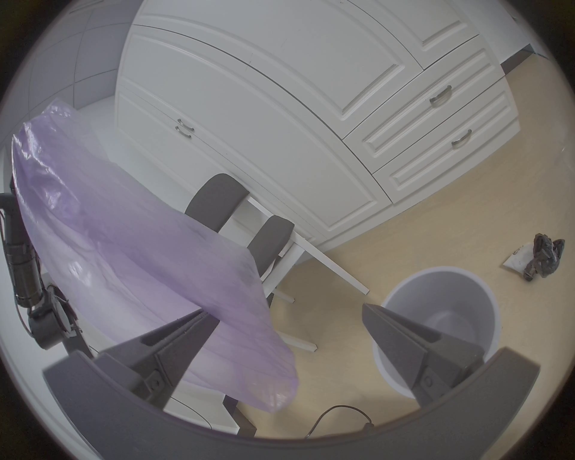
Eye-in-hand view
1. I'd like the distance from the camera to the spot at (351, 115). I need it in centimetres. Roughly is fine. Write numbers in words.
Forty-three centimetres.
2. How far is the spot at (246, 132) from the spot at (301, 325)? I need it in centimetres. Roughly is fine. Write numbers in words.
Ninety-five centimetres.
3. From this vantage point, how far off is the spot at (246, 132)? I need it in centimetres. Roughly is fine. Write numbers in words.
Fifty-seven centimetres.
